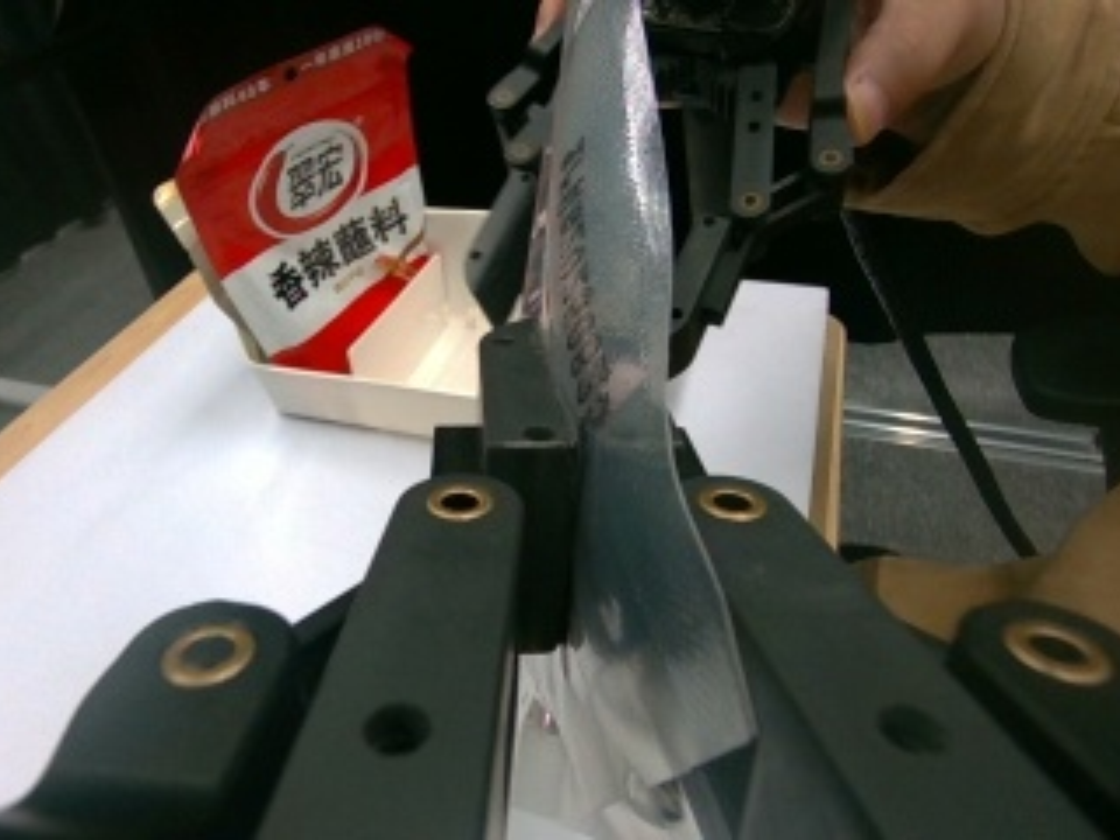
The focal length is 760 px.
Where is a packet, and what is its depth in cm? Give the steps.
Position in the image: (295, 176)
Edges: (287, 65), (317, 368)
Size in pixels = sqrt((317 - 287)^2 + (368 - 65)^2) = 304 px
Real size ≈ 17.9 cm
Distance from the camera = focal length * real size / size in pixels = 760 * 17.9 / 304 = 44.7 cm
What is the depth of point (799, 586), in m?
0.066
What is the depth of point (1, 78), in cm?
128.2
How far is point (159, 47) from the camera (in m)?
1.249
